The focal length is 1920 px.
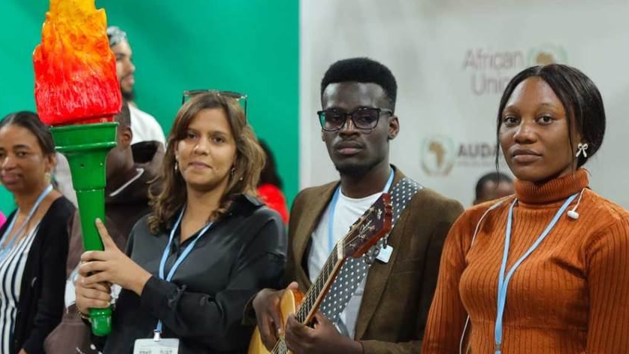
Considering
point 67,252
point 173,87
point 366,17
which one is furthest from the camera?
point 173,87

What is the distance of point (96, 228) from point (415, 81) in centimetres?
409

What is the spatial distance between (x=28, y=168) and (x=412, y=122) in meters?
2.42

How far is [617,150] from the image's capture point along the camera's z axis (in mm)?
9038

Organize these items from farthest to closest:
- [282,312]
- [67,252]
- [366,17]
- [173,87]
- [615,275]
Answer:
[173,87]
[366,17]
[67,252]
[282,312]
[615,275]

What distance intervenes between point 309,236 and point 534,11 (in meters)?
3.47

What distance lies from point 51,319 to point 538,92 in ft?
11.4

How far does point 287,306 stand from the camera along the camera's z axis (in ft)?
19.4

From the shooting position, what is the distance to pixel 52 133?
20.5ft

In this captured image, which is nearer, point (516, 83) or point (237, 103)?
point (516, 83)

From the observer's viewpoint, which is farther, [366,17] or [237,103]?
[366,17]

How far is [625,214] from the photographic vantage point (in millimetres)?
4554

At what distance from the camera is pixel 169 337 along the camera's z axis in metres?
6.51

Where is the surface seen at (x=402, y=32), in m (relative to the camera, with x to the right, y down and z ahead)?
(0.47, -0.77, 10.21)

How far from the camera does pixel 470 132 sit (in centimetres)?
988

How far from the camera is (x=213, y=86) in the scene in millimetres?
12427

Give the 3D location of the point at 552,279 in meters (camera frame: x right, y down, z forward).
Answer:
(0.56, 0.24, 4.55)

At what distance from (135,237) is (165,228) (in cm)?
16

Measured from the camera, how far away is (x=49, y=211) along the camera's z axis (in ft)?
27.2

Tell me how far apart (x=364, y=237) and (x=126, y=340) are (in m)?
1.89

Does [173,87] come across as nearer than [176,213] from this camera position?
No

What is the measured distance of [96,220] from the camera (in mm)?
6290

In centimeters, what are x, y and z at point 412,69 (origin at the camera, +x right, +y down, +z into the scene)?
(52, -57, 1016)
